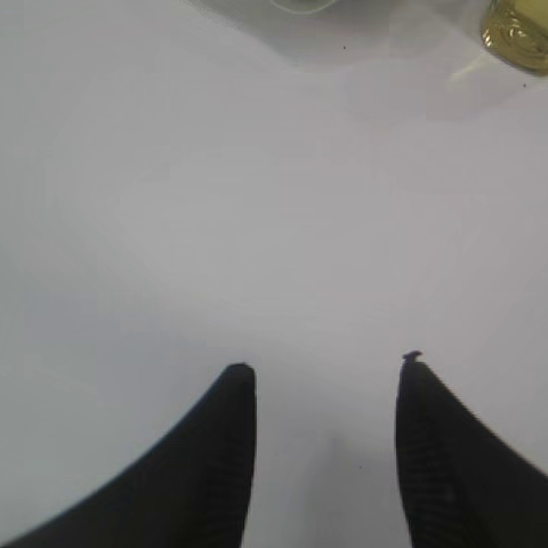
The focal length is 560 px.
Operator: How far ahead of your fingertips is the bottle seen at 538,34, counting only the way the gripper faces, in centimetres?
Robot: 25.7 cm or so.
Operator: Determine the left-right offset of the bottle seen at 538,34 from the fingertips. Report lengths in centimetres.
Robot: Best guess: 12.6 cm to the right.
